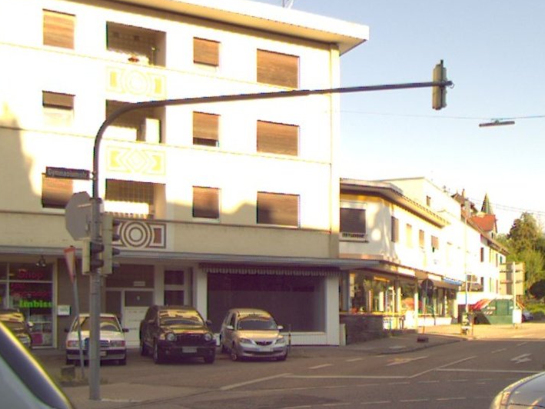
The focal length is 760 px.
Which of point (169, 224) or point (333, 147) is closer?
point (169, 224)

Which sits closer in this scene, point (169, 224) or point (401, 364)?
point (401, 364)

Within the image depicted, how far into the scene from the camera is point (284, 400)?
12103 mm

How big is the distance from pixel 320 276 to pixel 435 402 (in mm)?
20182

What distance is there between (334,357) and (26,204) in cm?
1196

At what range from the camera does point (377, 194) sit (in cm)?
3841

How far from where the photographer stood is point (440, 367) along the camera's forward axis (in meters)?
17.8

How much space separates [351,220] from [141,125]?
12559 mm

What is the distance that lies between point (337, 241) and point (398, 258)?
661 centimetres

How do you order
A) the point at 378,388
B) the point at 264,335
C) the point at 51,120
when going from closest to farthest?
the point at 378,388 < the point at 264,335 < the point at 51,120

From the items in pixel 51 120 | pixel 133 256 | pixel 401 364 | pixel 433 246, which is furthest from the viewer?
pixel 433 246

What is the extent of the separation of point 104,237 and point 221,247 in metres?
15.0

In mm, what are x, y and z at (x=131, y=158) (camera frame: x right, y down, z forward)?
(-5122, -1547, 28457)

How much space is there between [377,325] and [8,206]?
18487 millimetres

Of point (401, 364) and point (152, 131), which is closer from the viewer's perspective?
point (401, 364)

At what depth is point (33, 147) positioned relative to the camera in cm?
2690

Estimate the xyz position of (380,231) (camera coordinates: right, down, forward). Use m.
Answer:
(5.56, 1.32, 38.70)

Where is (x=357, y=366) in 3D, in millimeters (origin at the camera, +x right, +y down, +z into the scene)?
(2175, 3958, 18876)

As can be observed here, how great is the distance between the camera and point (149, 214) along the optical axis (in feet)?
93.5

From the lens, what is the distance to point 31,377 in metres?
2.40

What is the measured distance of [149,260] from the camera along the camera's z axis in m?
29.6

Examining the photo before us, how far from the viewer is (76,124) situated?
27.7m

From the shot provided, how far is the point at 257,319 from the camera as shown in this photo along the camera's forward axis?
84.8ft
